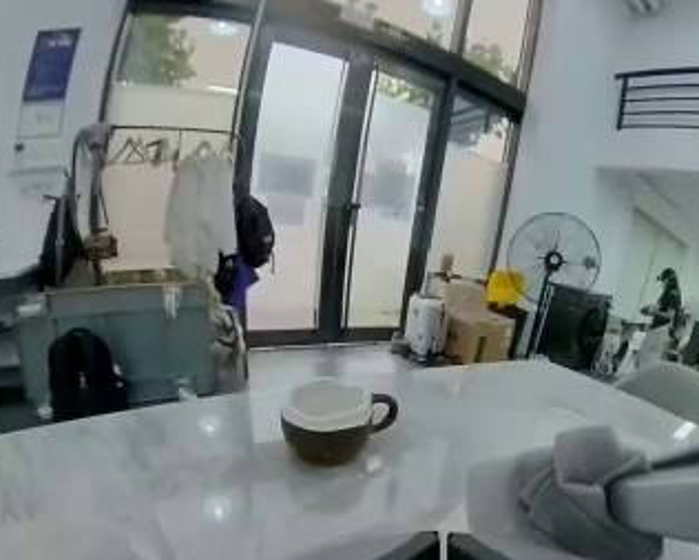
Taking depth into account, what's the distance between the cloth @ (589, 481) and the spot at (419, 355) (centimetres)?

Around 256 cm.

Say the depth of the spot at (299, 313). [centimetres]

279 cm from the camera.

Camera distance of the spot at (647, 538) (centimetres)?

Roughly 8 cm from the viewpoint.

